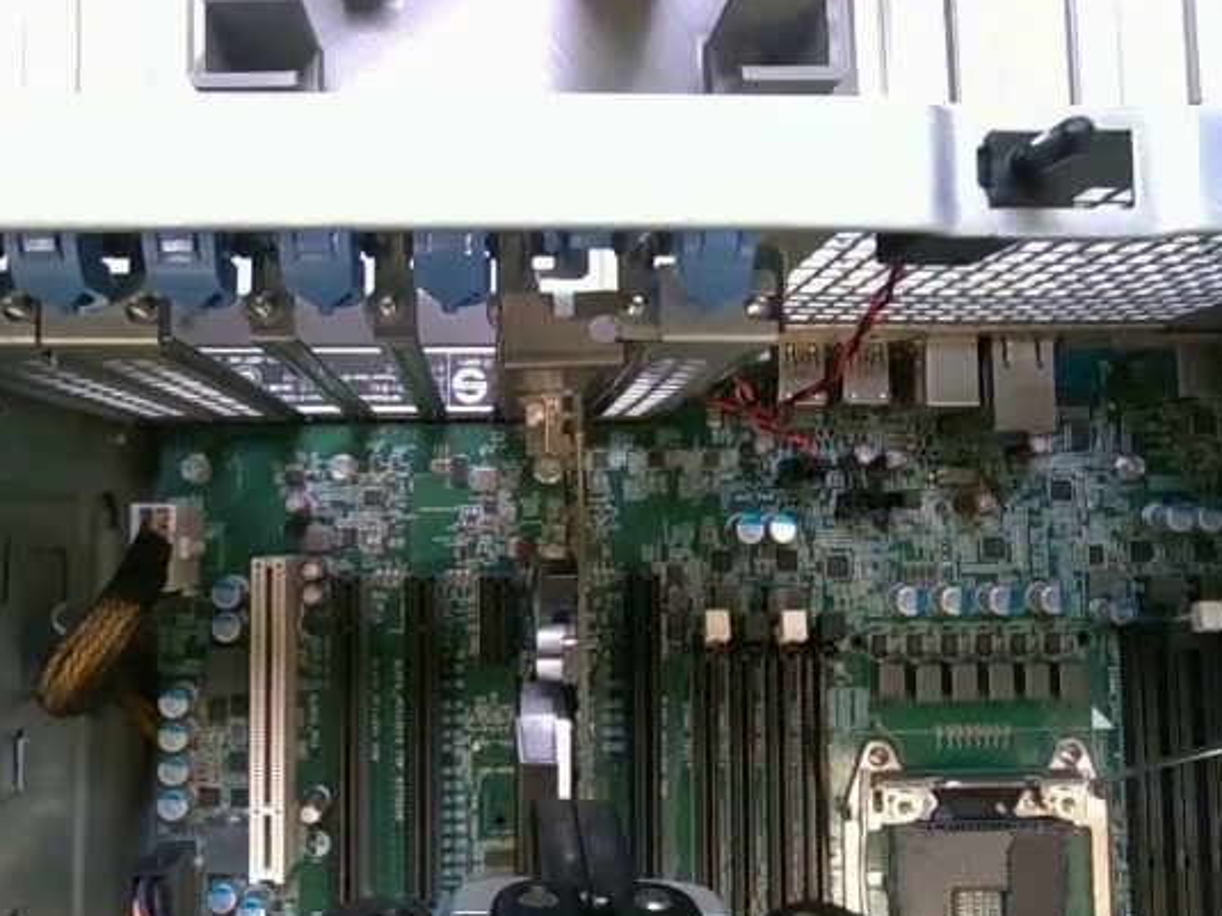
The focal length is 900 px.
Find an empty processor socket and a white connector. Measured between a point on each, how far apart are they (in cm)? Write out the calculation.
Empty processor socket: at (974, 857), depth ≈ 25.1 cm
White connector: at (266, 713), depth ≈ 24.2 cm
Gap in the image plane ≈ 20.1 cm
Depth gap = 25.1 - 24.2 = 0.9 cm
Distance = sqrt(gap in the image plane^2 + depth gap^2) = sqrt(20.1^2 + 0.9^2) = 20.1 cm
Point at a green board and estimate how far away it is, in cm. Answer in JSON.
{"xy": [391, 492], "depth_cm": 25.8}
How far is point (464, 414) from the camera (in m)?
0.25
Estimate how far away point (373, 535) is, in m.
0.26
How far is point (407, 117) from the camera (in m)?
0.11
